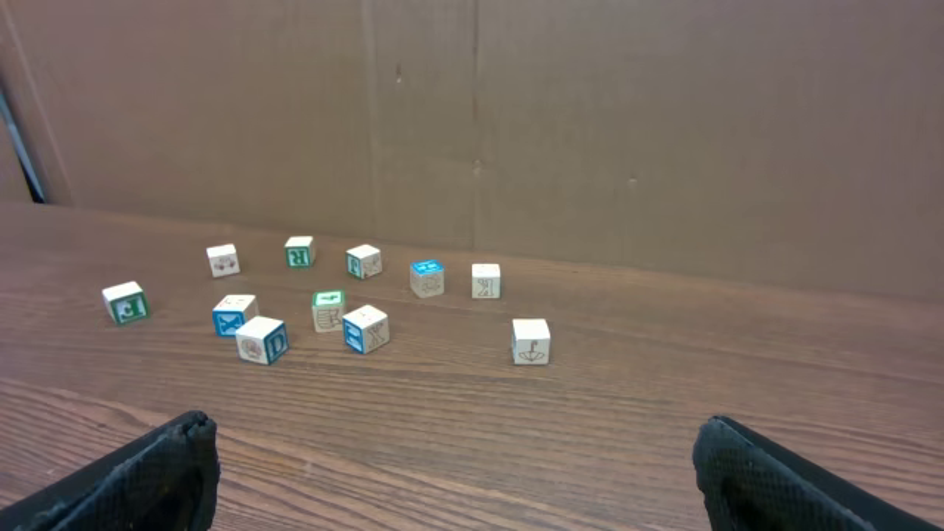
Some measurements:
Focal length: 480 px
* **the blue-marked cube @ <238, 309> from gripper fingertips:** 42 cm
